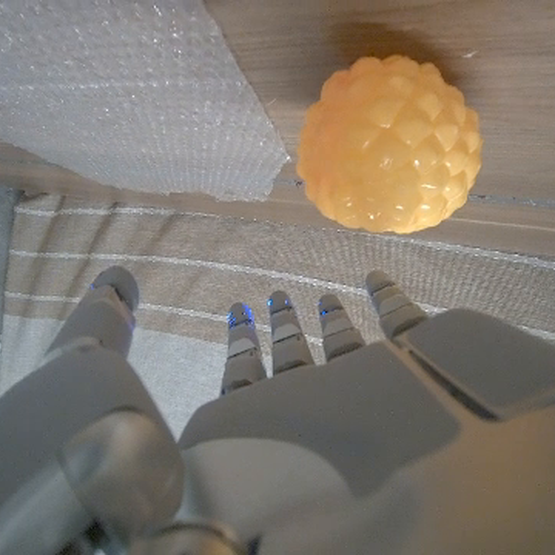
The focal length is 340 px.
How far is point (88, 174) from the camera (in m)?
0.614
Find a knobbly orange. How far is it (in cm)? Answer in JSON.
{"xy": [389, 145], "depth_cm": 15.9}
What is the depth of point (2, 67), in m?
0.274
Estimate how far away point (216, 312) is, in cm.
78.5
